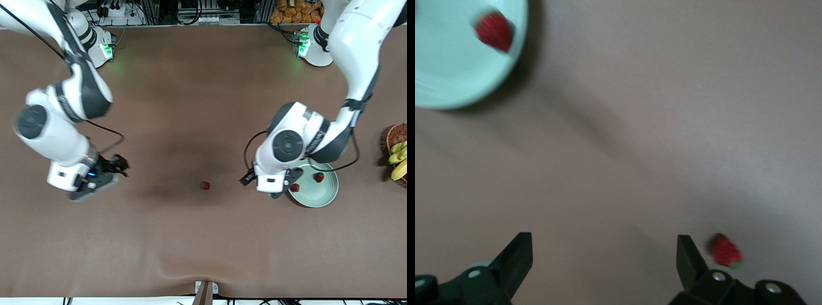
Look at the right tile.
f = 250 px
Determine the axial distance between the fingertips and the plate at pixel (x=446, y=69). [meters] 0.099
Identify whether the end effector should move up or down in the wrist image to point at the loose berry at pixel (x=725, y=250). down
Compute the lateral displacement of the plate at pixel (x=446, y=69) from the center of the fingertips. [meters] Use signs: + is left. 0.169
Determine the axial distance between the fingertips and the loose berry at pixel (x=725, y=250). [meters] 0.112
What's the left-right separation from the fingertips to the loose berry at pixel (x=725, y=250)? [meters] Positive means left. -0.130
